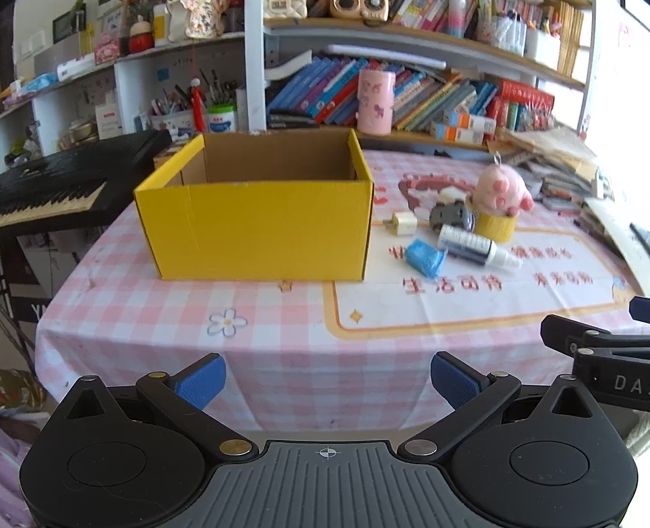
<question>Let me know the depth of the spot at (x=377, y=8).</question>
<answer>About 54.4 centimetres.</answer>
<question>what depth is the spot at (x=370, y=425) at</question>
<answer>About 35.7 centimetres.</answer>
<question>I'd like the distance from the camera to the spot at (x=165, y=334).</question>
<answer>About 27.5 centimetres.</answer>
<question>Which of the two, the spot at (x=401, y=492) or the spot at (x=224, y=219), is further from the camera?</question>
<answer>The spot at (x=224, y=219).</answer>
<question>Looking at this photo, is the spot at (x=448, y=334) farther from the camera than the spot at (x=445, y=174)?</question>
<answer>No.</answer>
